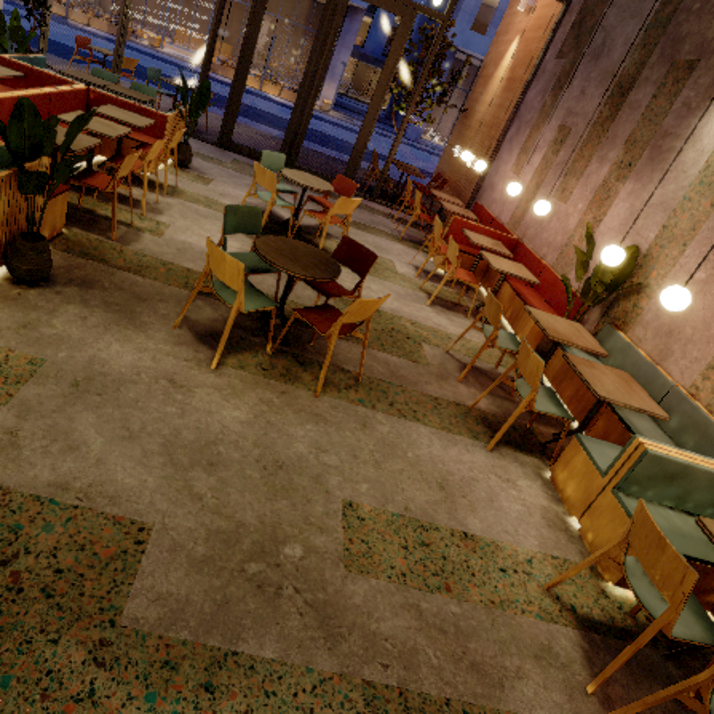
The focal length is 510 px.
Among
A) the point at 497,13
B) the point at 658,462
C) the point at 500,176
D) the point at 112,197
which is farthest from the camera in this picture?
the point at 497,13

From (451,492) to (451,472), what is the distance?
0.73ft

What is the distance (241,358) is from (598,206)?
521 centimetres

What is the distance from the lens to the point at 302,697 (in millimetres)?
2217

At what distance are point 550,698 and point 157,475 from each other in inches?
87.9

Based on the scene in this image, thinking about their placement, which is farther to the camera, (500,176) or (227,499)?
(500,176)

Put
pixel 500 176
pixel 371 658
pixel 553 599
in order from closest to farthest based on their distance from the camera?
1. pixel 371 658
2. pixel 553 599
3. pixel 500 176

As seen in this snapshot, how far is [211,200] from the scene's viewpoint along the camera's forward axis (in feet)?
22.8

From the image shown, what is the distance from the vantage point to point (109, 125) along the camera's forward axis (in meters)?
5.43

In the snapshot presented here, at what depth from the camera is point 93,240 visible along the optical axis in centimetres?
468

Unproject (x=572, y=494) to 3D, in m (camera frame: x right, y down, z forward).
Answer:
(1.56, 0.98, 4.03)

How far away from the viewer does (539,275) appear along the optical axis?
7.45m

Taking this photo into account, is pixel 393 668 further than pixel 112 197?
No

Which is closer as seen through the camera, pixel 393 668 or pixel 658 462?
pixel 393 668

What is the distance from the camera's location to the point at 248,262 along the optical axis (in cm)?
445

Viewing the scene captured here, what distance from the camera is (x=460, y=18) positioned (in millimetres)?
28993

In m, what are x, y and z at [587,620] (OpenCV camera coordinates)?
(1.30, 1.49, 3.21)

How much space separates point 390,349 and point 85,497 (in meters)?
3.23

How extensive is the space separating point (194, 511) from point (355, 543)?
91 centimetres

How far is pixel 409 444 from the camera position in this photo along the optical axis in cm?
395

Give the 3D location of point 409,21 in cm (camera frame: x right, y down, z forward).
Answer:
(96, -621, 898)

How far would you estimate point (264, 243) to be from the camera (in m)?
4.12

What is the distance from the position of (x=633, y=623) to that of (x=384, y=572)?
5.27 ft
